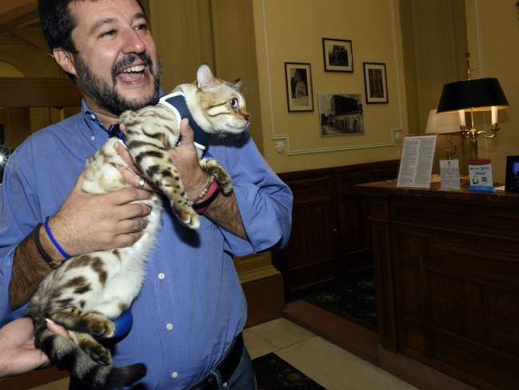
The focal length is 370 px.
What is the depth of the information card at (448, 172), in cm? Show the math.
Opposite edges: (449, 159), (451, 190)
Actual size ~ 20.1 cm
Apparent size = sqrt((451 - 449)**2 + (190 - 159)**2) = 31 px
Distance from the camera = focal length * actual size / apparent size = 370 * 20.1 / 31 = 239.9 cm
